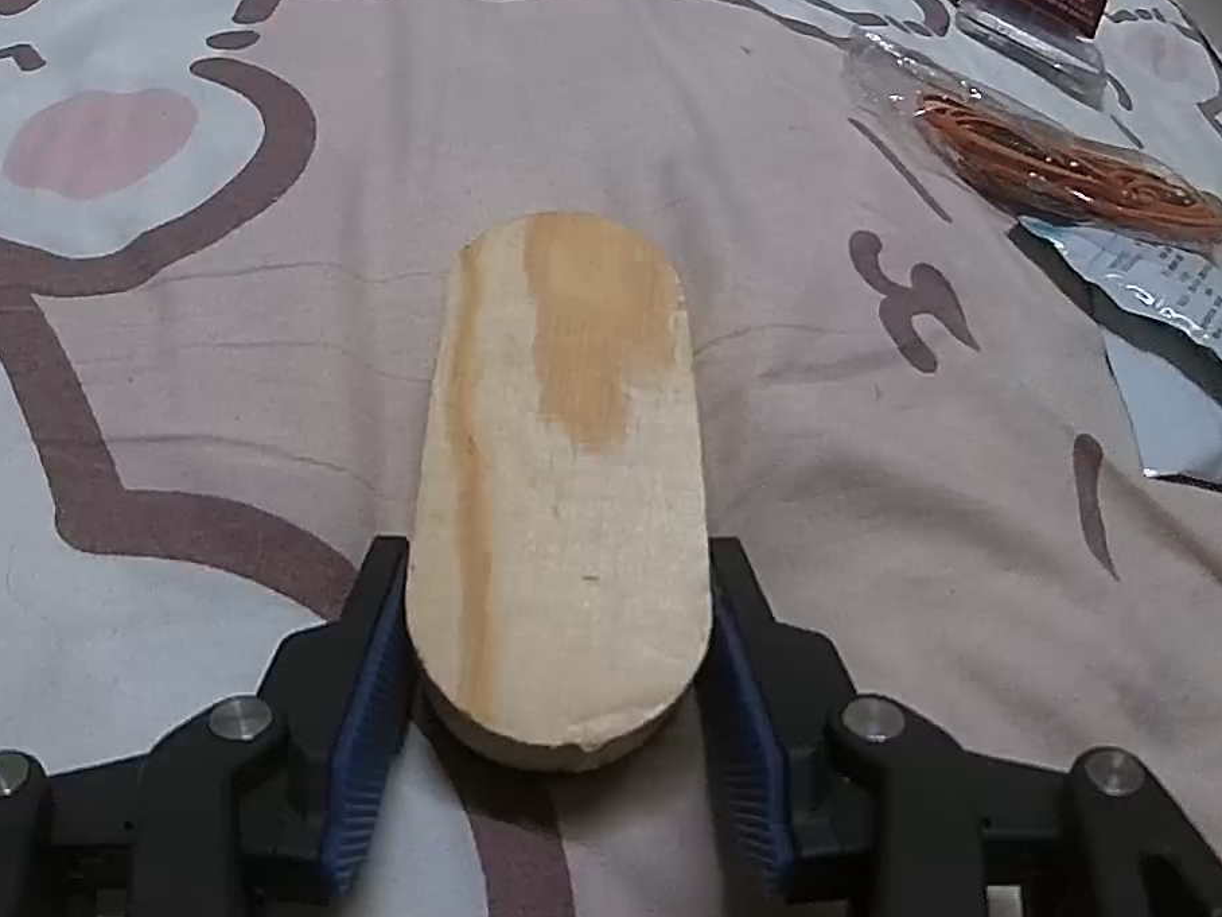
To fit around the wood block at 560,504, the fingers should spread 3.7 centimetres.
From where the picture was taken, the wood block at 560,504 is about 10.4 centimetres away.
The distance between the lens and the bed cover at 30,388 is 11.8 centimetres.
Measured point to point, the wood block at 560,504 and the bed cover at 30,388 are 9.0 centimetres apart.
